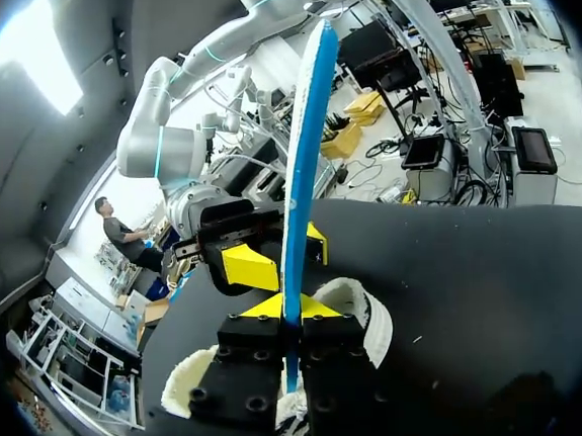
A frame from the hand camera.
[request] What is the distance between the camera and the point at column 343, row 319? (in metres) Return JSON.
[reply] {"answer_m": 0.082}
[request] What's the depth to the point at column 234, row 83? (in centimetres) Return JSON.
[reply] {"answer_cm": 119.4}
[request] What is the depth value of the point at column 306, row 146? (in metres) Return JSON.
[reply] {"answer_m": 0.062}
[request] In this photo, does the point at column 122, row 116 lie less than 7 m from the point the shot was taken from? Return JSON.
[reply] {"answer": true}
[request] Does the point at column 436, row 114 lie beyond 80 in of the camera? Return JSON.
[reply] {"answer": false}
